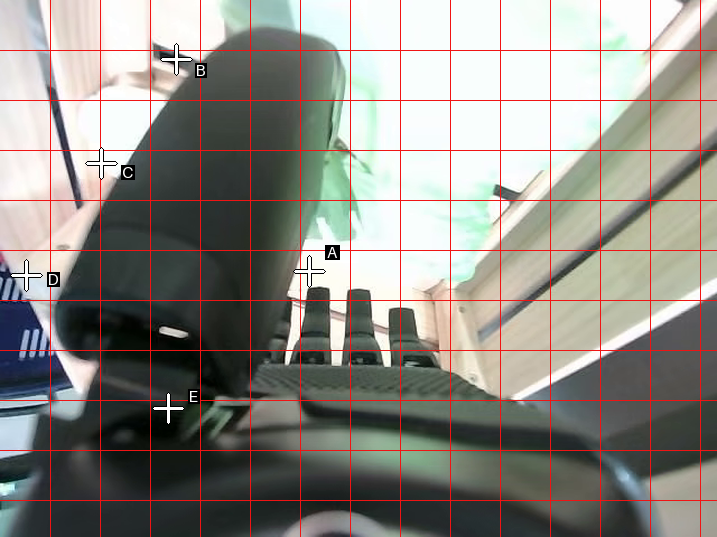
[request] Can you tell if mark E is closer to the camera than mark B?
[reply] yes
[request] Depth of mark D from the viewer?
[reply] 23.6 centimetres
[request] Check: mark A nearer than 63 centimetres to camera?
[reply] yes
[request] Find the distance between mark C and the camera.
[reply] 26.2 centimetres
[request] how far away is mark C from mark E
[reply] 27.7 centimetres
